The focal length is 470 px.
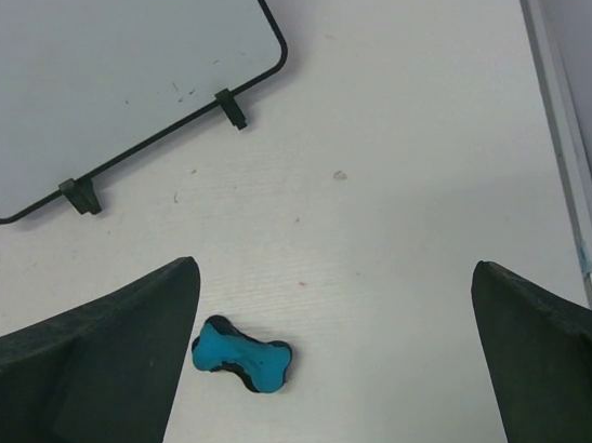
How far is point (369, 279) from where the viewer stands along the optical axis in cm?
37.6

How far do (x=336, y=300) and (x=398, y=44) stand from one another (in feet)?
0.792

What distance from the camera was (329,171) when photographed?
1.335ft

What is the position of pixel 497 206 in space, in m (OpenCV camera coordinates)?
(0.165, -0.012, 0.370)

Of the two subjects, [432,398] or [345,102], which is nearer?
[432,398]

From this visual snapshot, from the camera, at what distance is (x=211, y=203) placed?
1.383 feet

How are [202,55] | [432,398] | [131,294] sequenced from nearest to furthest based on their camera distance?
[131,294] → [432,398] → [202,55]

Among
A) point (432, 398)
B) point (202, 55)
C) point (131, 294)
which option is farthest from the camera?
point (202, 55)

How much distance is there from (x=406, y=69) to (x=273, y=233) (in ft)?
0.627

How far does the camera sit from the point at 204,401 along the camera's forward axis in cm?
37.9

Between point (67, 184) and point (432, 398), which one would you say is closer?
point (432, 398)

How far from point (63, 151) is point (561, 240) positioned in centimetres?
41.5

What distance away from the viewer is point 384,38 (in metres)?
0.430

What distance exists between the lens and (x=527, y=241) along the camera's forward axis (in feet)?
1.176

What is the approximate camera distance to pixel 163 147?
44.5 centimetres

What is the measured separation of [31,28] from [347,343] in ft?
1.104

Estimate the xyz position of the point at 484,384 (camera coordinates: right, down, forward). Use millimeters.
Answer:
(141, 122, 339)

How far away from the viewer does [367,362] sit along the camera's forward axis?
0.360 m

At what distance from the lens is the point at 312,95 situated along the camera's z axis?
0.429m

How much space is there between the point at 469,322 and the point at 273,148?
0.727ft

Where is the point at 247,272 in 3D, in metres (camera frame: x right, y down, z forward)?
(-0.039, 0.043, 0.398)

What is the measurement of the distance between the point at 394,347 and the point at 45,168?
324 mm
